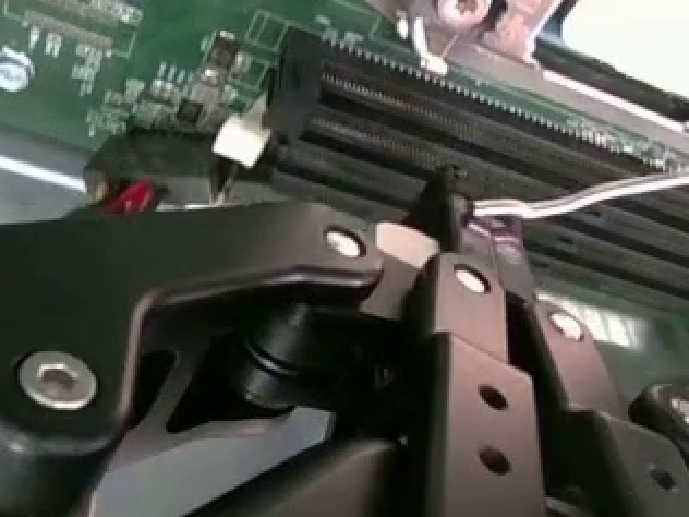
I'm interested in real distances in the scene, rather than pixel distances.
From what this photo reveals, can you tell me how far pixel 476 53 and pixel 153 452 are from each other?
0.087 meters

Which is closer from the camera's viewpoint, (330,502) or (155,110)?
(330,502)

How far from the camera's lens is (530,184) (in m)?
0.173

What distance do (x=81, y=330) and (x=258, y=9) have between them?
0.270 feet

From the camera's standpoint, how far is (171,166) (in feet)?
0.496

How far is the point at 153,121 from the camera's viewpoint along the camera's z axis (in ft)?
0.545

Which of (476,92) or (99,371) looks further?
(476,92)

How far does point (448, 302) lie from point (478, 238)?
0.030 m

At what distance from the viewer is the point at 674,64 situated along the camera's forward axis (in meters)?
0.141

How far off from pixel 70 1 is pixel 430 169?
71mm

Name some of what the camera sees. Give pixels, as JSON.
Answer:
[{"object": "thin wire locking lever", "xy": [646, 184]}]

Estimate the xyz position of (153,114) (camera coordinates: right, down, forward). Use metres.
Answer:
(-0.036, -0.027, 0.165)

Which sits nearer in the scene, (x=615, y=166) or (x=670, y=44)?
(x=670, y=44)

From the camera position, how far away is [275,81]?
14.5cm

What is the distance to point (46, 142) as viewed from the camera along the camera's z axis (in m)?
0.171

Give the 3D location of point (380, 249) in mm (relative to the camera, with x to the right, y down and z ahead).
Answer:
(5, -1, 126)

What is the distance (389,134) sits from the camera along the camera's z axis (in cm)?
16.1

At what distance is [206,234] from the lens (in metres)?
0.101
